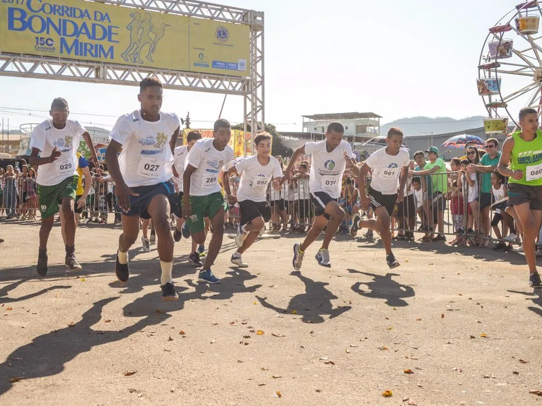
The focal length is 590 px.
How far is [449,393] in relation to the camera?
126 inches

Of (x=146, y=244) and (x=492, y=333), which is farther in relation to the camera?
(x=146, y=244)

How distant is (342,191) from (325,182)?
7.09m

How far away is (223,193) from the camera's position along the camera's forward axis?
8.53 metres

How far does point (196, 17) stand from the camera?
16.8m

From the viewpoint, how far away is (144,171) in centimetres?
557

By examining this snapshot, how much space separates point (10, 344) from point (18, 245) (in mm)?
7623

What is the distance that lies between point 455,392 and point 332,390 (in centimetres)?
66

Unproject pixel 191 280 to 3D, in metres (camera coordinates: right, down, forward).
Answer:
(-0.95, 0.92, 7.03)

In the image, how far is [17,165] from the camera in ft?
106

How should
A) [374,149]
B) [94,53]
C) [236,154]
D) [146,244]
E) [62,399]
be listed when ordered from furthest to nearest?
1. [374,149]
2. [236,154]
3. [94,53]
4. [146,244]
5. [62,399]

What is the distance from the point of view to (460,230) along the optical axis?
36.1ft

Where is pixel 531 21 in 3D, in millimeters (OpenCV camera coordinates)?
(14267, -9967, 32812)

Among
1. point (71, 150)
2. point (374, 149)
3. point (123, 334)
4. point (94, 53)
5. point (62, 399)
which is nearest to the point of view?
point (62, 399)

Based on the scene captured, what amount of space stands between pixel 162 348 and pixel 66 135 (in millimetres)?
4246

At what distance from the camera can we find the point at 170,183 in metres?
5.79

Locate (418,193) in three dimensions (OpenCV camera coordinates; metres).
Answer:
(3.01, -0.20, 12.21)

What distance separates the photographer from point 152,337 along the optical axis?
4.23m

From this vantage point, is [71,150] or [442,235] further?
[442,235]

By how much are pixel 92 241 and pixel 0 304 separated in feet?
21.5

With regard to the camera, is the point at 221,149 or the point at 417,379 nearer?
the point at 417,379

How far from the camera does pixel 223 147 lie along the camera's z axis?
7.40 metres

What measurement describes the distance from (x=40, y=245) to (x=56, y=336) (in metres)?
3.11
